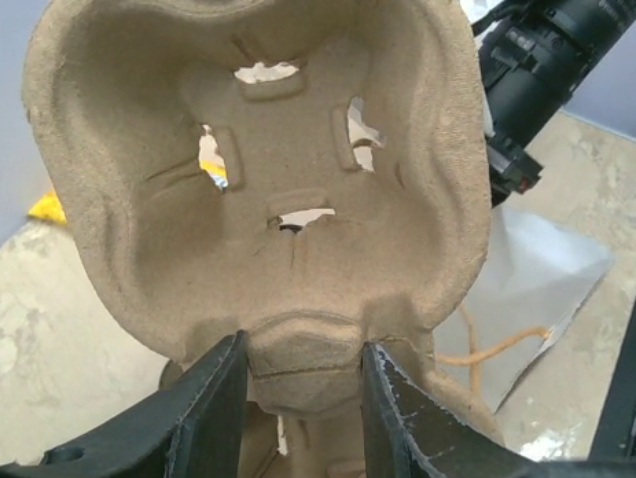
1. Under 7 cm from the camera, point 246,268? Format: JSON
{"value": false}
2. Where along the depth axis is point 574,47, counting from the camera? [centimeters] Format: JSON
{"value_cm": 27.5}
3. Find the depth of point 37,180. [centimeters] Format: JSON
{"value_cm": 67.7}
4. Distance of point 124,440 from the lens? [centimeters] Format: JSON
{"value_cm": 7.9}
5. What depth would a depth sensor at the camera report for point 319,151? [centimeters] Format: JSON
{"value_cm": 16.1}
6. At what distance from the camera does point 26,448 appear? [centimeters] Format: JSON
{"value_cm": 52.5}
